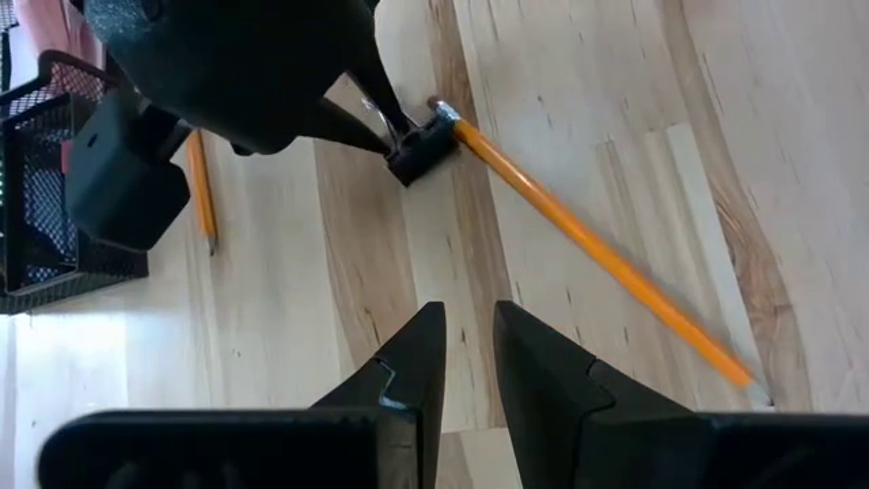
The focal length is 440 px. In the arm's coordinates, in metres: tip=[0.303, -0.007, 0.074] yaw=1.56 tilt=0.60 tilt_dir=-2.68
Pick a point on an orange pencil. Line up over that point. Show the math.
Orange pencil: at (641, 287)
Where the gripper would land: (520, 326)
Offset right in the image ≈ 0.050 m
Offset up in the image ≈ 0.016 m
Image right, in the arm's axes = (cos(yaw), sin(yaw)) = (cos(1.56), sin(1.56)) = (0.011, 1.000)
Image up, in the arm's axes = (-sin(yaw), cos(yaw)) = (-1.000, 0.011)
Move = offset right * image right + offset up * image up = 0.050 * (0.011, 1.000) + 0.016 * (-1.000, 0.011) = (-0.015, 0.050) m
Goal = tip + move = (0.303, -0.007) + (-0.015, 0.050) = (0.288, 0.043) m
Distance to move = sqrt((-0.015)^2 + 0.050^2) = 0.052 m
Lined up already (within 0.02 m)? 0.052 >= 0.02, so no
